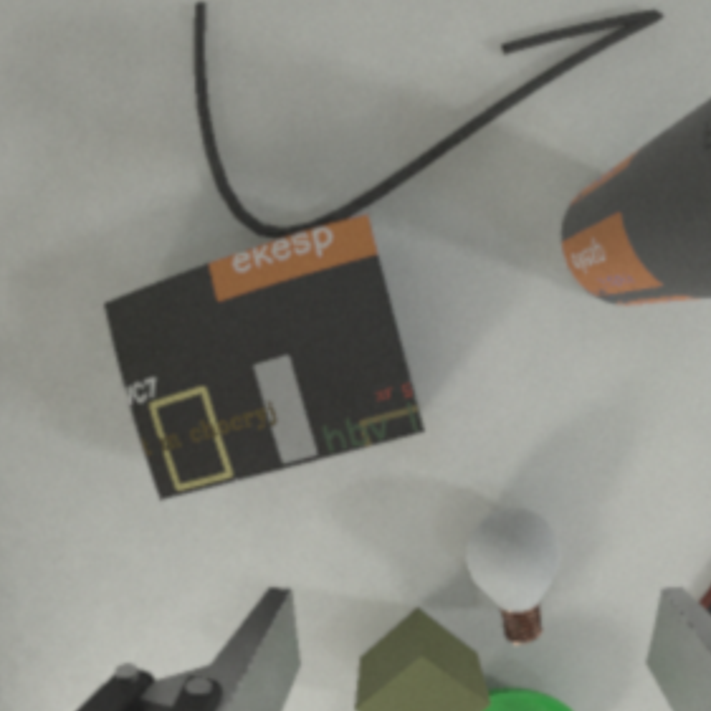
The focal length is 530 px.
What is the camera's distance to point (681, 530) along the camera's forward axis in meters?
0.198

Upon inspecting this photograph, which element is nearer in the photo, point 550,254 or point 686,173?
point 686,173

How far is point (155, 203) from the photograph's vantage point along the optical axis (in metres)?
0.212

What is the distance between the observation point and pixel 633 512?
20.0 cm

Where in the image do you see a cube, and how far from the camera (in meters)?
[421, 681], 0.172 meters

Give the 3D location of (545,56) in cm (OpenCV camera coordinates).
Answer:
(7.8, -13.3, 19.5)

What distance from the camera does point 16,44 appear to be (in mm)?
216

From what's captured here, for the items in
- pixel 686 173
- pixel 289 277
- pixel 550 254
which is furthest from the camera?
pixel 550 254

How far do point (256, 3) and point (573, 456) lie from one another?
24.7 cm

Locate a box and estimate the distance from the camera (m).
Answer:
(264,360), 0.172 m

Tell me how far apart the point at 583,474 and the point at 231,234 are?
177mm

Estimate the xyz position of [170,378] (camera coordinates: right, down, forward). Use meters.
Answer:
(-0.064, 0.007, 0.175)

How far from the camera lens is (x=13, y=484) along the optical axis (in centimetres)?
22.5

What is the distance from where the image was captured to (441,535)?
208 mm

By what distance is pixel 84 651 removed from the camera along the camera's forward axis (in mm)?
227

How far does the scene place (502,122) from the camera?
0.650 feet

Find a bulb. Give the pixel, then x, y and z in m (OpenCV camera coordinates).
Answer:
(514, 568), at (0.055, 0.075, 0.169)

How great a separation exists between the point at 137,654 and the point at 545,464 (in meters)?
0.221

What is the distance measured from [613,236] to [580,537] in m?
0.132
